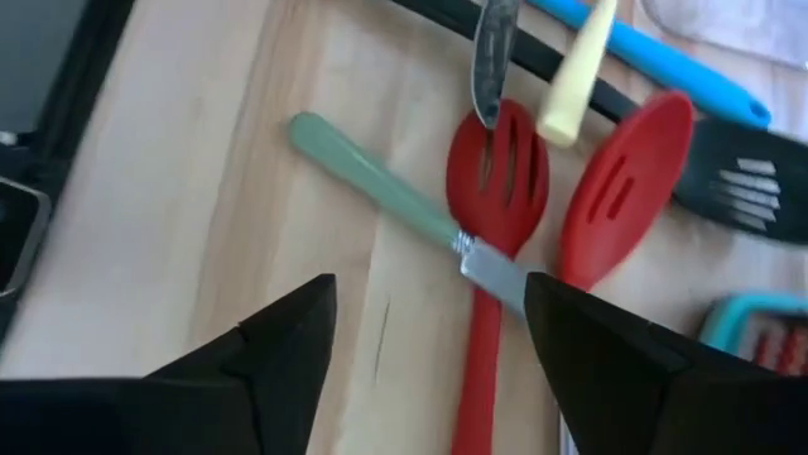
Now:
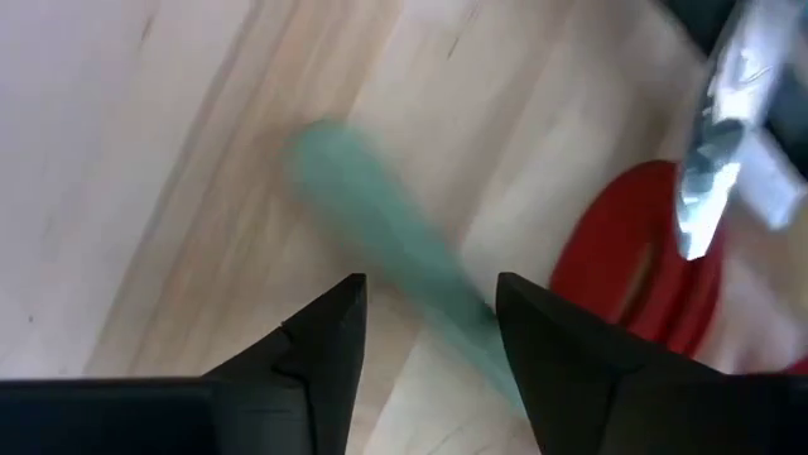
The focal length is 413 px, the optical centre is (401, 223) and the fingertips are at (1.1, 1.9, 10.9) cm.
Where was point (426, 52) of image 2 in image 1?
[339, 77]
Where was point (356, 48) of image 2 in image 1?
[304, 81]
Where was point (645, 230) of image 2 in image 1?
[480, 142]
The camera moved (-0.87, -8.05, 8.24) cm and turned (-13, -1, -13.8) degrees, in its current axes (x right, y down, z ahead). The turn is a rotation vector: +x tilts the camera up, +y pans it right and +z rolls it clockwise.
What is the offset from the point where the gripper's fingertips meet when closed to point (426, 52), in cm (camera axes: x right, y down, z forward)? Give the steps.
Match in image 1: (339, 77)
Lens distortion: small
Without the rotation = (339, 77) rotated by (13, 1, 13.8) degrees = (392, -50)
Parallax in y = -50 - 52 = -102 px
Pixels from centre = -50 - 223 = -273 px
Depth = (focal length * move down - pixels from centre * move ahead) / parallax = (413 * (-8.05) - (-273) * 8.24) / (-102) = (-3324.65 - (-2249.52)) / (-102) = -1075.13 / (-102) = 10.5 cm
Right of the camera = (x - centre x) * depth / focal length = (426 - 401) * 10.5 / 413 = 0.6 cm
Down from the camera = (y - centre y) * depth / focal length = (52 - 223) * 10.5 / 413 = -4.3 cm
Offset = (right, down, depth) - fingertips = (0.6, -4.3, 10.5) - (1.1, 1.9, 10.9) = (-0.5, -6.2, -0.4) cm
Would the fingertips close on that exact spot? no
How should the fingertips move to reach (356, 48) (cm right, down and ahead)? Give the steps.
Match in image 1: (304, 81)
Lens distortion: small
Without the rotation = (304, 81) rotated by (13, 1, 13.8) degrees = (353, -55)
Parallax in y = -55 - 48 = -103 px
Pixels from centre = -55 - 223 = -278 px
Depth = (focal length * move down - pixels from centre * move ahead) / parallax = (413 * (-8.05) - (-278) * 8.24) / (-103) = (-3324.65 - (-2290.72)) / (-103) = -1033.93 / (-103) = 10.0 cm
Right of the camera = (x - centre x) * depth / focal length = (356 - 401) * 10.0 / 413 = -1.1 cm
Down from the camera = (y - centre y) * depth / focal length = (48 - 223) * 10.0 / 413 = -4.2 cm
Offset = (right, down, depth) - fingertips = (-1.1, -4.2, 10.0) - (1.1, 1.9, 10.9) = (-2.2, -6.1, -0.9) cm
Would the fingertips close on that exact spot? no
